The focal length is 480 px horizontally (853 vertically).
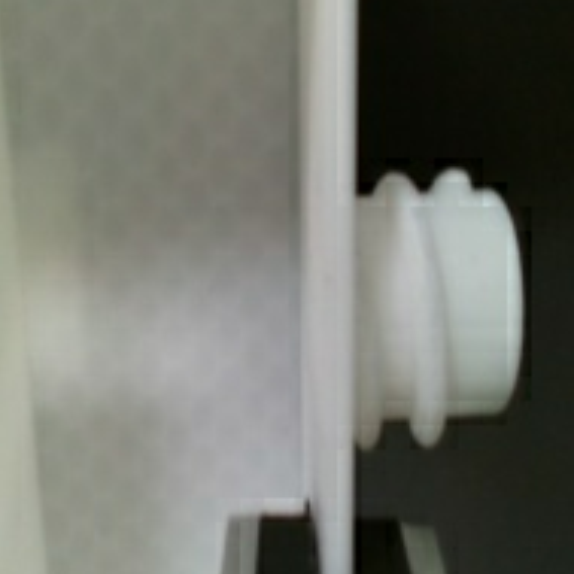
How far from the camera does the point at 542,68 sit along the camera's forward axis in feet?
0.329

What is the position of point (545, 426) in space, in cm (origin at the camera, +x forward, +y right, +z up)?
(11.1, 6.0, -1.8)

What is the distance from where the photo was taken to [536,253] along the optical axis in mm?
105

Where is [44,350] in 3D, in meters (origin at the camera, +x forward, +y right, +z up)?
(0.110, -0.055, -0.008)

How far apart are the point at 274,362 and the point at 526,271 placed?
0.058m

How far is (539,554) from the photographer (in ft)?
0.379

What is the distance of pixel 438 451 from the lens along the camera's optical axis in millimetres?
111

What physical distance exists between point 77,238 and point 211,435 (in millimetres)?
39

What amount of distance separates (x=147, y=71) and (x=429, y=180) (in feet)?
0.202

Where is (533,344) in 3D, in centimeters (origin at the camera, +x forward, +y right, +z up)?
(10.8, 5.6, -0.7)

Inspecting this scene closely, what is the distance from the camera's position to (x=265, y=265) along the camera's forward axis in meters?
0.109

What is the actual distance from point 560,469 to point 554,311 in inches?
0.88

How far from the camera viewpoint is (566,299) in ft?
0.351

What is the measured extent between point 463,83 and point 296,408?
0.055m

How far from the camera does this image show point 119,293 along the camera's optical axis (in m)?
0.109

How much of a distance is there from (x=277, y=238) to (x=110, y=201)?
37 millimetres

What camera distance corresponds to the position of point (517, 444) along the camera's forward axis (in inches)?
4.39

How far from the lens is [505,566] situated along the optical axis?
0.116m
